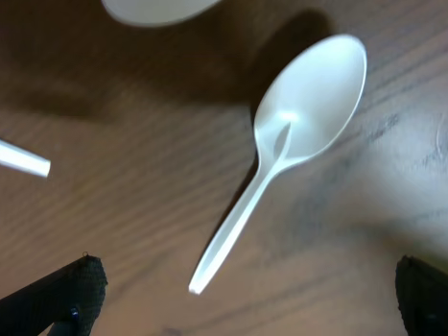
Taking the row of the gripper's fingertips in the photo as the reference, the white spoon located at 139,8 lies above it.
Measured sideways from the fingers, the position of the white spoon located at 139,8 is 4.1 cm to the left.
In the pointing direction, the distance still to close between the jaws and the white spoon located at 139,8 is 6.6 cm.
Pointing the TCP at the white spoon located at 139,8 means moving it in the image up.
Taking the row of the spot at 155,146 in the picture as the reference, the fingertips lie below it.
